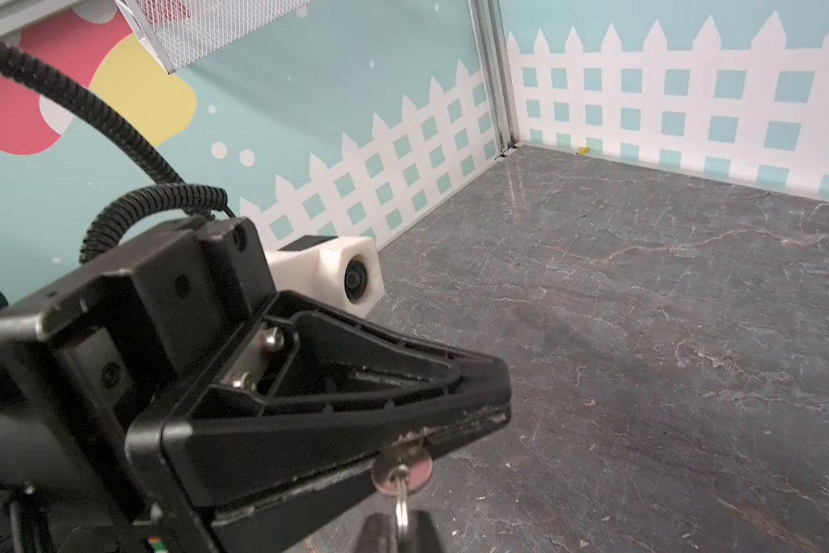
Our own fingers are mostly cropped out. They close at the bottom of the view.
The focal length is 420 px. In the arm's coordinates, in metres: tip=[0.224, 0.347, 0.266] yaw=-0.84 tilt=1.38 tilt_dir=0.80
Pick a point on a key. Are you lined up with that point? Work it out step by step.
Key: pixel (410, 470)
Where the gripper would land if it went straight down: below the image
Gap right in the image ≈ 0.005 m
Gap up in the image ≈ 0.016 m
Image right, in the arm's axes = (cos(yaw), sin(yaw)) = (cos(-0.84), sin(-0.84)) = (0.667, -0.745)
Image up, in the arm's axes = (-sin(yaw), cos(yaw)) = (0.745, 0.667)
Move = gap right × image right + gap up × image up = 0.005 × (0.667, -0.745) + 0.016 × (0.745, 0.667) = (0.015, 0.007) m
Goal = tip + move = (0.224, 0.347) + (0.015, 0.007) = (0.239, 0.354) m
Length of the move = √(0.015² + 0.007²) = 0.017 m
Lined up (within 0.02 m)? 0.017 < 0.02, so yes
